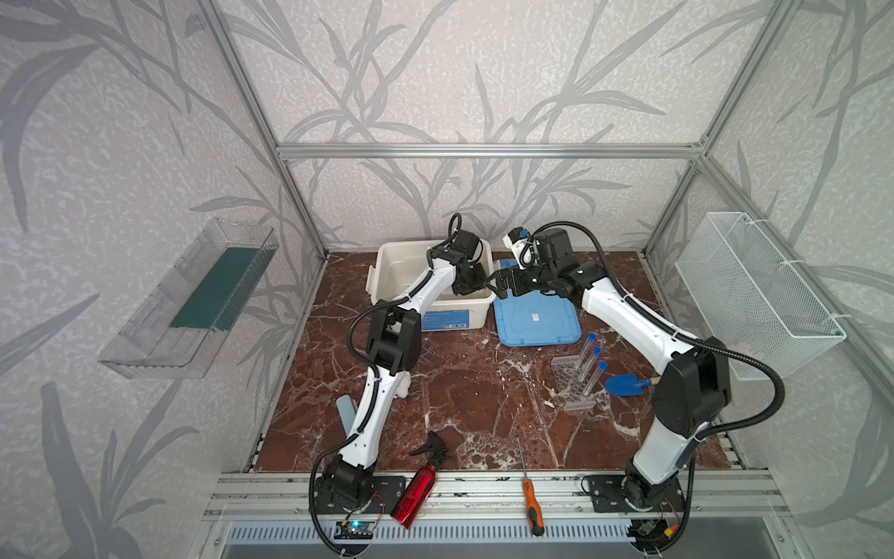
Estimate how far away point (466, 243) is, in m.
0.87
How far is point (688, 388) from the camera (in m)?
0.46
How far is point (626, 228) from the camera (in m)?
1.22
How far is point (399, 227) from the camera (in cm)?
120.7
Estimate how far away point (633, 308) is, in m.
0.55
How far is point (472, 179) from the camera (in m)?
1.07
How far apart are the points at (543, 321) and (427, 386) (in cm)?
39.3
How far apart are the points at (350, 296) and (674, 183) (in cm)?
109.0
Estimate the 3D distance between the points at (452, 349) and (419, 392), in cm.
15.2
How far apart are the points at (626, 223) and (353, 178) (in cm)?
92.9
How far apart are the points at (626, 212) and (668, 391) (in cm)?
82.5
